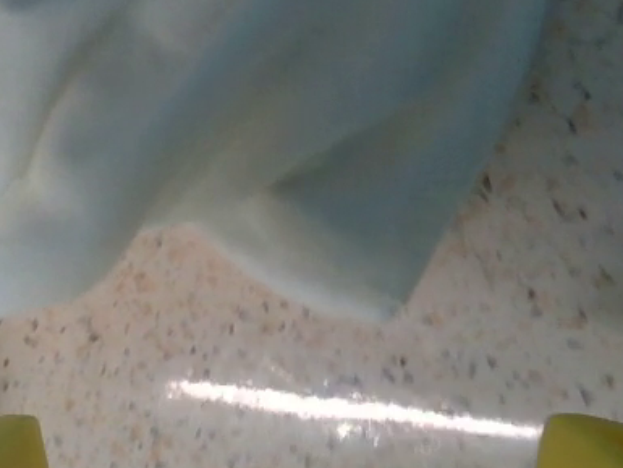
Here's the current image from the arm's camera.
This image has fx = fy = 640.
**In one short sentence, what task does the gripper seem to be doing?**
It seems to be approaching a piece of cloth to handle it.

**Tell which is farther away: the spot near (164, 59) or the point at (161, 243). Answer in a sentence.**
The more distant is the point at (161, 243).

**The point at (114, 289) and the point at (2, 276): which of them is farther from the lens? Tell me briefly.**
Looks like the point at (114, 289).

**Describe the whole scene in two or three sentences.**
A crumpled, pale bluish-grey cloth lies across the top of the view on a light, speckled surface. A bright streak of reflected light runs across the surface below it. Yellow gripper tips show at the two bottom corners.

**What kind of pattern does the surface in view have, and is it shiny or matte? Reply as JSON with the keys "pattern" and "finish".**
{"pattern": "speckled", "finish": "shiny"}

